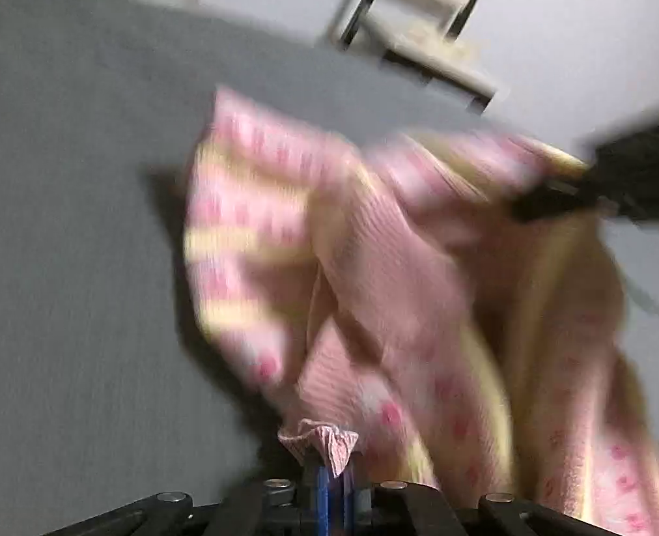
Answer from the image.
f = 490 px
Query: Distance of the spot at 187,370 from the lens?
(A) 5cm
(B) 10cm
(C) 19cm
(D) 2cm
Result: (C) 19cm
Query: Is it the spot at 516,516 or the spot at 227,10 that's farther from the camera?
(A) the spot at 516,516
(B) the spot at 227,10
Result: (B) the spot at 227,10
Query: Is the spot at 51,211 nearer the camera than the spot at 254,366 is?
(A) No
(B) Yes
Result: (A) No
